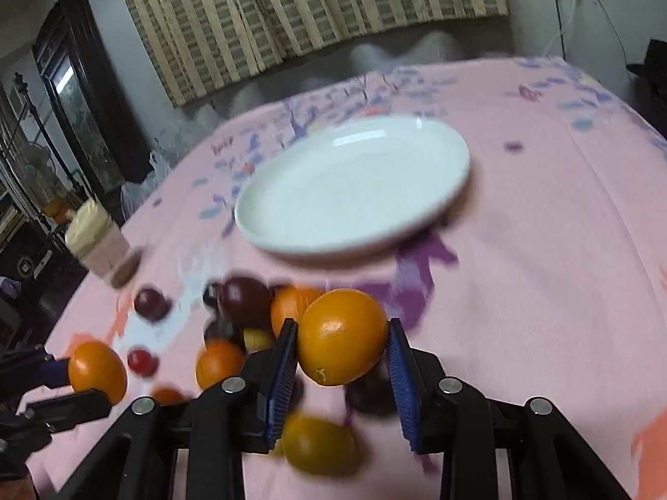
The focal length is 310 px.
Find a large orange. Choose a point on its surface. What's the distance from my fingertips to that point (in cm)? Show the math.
Where the fingertips would meet: at (345, 334), depth ~ 12.9 cm
Large orange: at (342, 332), depth ~ 10.3 cm
Ahead = object depth - fingertip depth = 10.3 - 12.9 = -2.6 cm
Right of the fingertips ~ -0.1 cm
Down from the fingertips ~ -0.8 cm
Distance = sqrt(ahead**2 + right**2 + down**2) = sqrt((-2.6)**2 + (-0.1)**2 + (-0.8)**2) = 2.7 cm
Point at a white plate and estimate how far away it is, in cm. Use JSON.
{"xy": [362, 184], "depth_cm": 33.3}
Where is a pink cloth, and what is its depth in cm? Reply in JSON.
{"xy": [562, 282], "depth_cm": 17.4}
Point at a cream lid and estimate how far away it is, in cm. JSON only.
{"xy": [91, 221], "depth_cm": 31.5}
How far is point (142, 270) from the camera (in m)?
0.376
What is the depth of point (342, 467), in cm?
12.9
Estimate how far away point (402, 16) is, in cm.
78.2
